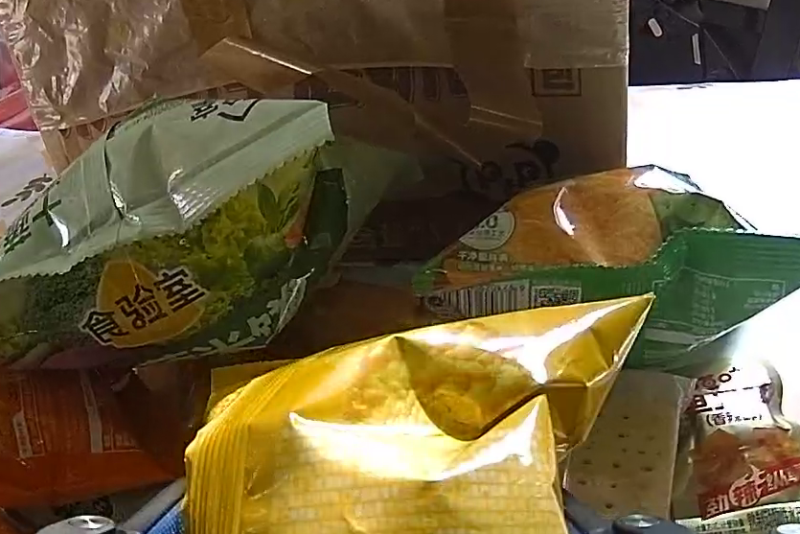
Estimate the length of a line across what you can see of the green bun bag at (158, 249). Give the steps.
Physical size ≈ 8.2 cm
Endpoints: (75, 160), (250, 347)
Size in pixels = √((250 - 75)² + (347 - 160)²) = 256 px
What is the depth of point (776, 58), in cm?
84.7
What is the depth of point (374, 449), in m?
0.110
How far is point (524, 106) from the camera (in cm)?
28.3
